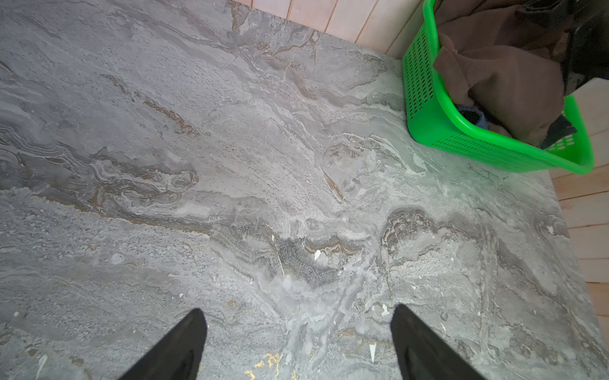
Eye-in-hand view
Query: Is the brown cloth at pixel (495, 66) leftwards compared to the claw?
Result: Nope
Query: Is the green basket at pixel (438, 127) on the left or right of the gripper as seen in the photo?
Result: right
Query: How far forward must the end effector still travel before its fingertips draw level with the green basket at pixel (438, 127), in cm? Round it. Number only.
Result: 27
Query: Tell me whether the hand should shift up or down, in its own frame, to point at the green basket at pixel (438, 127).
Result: up
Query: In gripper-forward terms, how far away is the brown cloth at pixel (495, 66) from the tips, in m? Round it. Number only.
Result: 0.26
